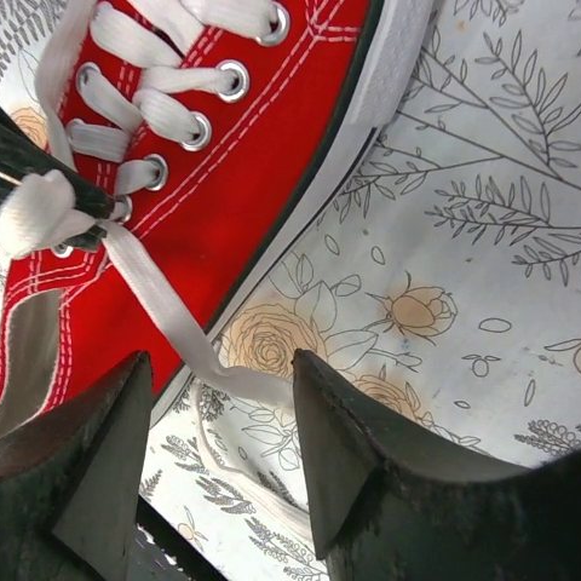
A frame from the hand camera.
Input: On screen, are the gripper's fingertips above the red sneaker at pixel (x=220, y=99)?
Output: no
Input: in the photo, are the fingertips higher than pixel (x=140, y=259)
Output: no
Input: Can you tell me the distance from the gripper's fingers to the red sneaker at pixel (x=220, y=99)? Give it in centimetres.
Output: 7.0
